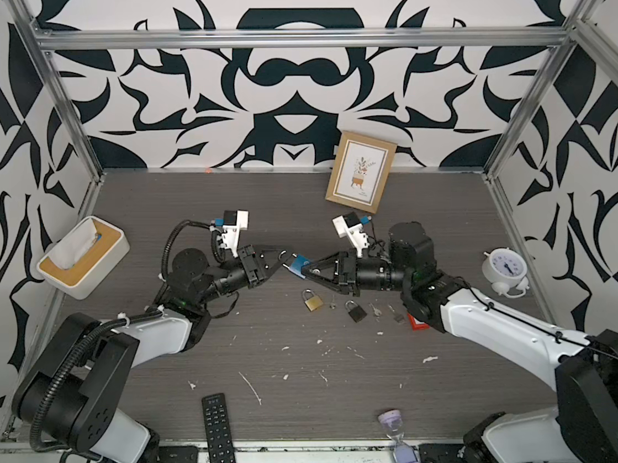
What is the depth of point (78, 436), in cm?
43.5
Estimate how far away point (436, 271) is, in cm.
68.1
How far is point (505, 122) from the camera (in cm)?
117.1
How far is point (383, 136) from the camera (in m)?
1.20
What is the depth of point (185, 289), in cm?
64.7
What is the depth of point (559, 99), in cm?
101.1
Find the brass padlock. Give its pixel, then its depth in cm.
(314, 303), 97.5 cm
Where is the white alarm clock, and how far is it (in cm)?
(506, 270), 100.1 cm
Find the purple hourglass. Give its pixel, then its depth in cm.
(405, 452), 75.6 cm
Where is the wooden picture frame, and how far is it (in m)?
(361, 169), 1.117 m
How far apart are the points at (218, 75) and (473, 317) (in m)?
0.80
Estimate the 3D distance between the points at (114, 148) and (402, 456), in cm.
105.9
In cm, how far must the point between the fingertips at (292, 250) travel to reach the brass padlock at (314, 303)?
24.6
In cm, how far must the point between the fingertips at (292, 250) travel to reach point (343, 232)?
9.8
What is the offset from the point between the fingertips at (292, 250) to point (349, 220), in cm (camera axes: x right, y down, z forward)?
10.4, -5.6, -0.3
